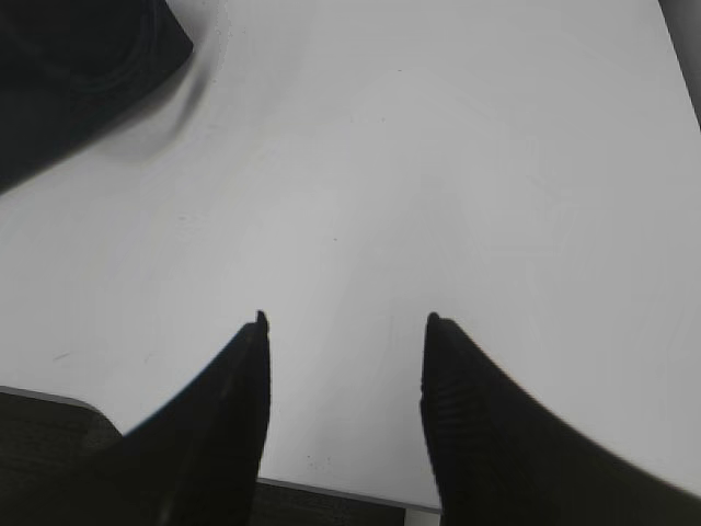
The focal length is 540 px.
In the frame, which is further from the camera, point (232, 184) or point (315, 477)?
point (232, 184)

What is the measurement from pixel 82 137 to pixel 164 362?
0.666 ft

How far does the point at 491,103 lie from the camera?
0.50 meters

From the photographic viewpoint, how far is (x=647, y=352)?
0.37 meters

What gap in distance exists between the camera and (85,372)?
0.33 metres

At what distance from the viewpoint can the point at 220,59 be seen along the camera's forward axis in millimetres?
505

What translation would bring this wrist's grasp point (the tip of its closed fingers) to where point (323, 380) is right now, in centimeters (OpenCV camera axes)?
(-1.8, 6.2, 22.0)

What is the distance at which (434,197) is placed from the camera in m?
0.43

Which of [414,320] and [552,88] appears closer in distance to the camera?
[414,320]

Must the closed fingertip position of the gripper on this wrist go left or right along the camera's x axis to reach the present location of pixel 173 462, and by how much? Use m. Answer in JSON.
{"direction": "left", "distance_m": 0.021}

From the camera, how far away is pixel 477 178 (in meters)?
0.45

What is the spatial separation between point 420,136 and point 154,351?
27.6 centimetres

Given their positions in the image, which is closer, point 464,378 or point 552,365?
point 464,378

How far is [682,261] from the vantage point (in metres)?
0.41

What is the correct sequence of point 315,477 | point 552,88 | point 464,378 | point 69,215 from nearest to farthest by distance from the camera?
point 464,378, point 315,477, point 69,215, point 552,88

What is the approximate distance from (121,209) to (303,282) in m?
0.15

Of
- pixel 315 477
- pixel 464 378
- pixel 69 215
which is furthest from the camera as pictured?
pixel 69 215

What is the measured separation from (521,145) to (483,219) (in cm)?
9.5

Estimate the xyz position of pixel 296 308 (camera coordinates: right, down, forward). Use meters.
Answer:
(-0.039, 0.045, 0.368)

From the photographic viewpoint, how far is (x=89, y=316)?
353 millimetres

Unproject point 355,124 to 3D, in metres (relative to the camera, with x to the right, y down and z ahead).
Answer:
(0.002, -0.104, 0.472)

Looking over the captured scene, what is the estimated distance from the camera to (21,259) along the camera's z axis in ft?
1.22

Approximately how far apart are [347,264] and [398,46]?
26.1cm

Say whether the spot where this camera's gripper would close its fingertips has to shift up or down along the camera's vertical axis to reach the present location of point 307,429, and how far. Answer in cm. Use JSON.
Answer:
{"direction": "down", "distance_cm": 8.6}

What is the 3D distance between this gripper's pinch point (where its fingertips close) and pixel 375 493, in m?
0.22

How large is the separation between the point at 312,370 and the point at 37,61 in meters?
0.27

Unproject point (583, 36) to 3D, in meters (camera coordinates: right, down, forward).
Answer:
(0.241, -0.217, 0.569)
